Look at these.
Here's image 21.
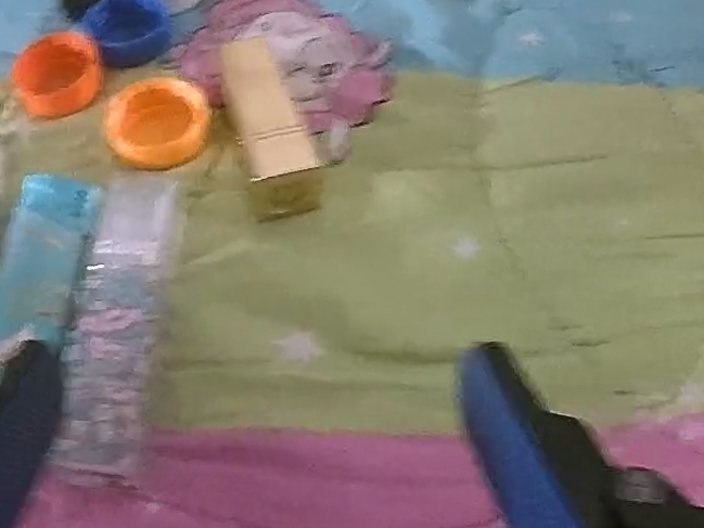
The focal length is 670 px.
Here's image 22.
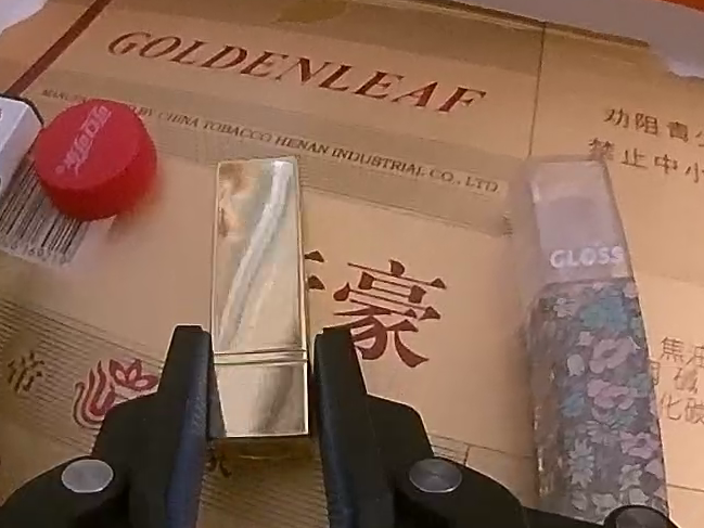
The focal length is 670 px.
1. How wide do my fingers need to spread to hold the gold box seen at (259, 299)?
0.017 m
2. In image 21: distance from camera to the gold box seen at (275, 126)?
0.187 m
